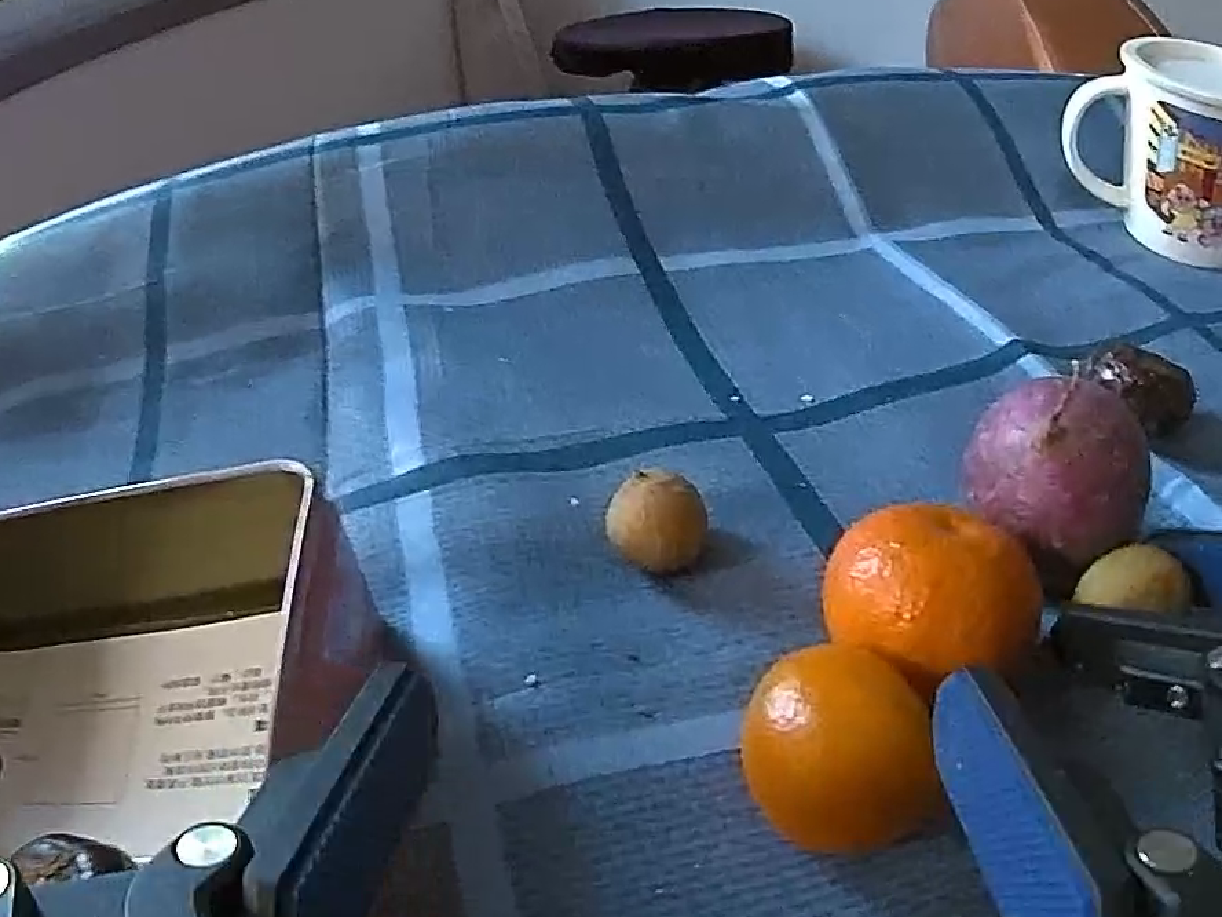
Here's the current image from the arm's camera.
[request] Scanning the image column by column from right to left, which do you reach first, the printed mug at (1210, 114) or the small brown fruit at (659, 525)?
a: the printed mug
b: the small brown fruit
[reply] a
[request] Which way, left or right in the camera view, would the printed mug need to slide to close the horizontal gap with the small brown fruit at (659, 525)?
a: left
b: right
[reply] a
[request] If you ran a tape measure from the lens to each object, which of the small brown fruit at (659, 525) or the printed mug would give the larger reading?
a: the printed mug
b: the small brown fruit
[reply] a
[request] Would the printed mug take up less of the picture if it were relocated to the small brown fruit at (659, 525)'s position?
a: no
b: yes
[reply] a
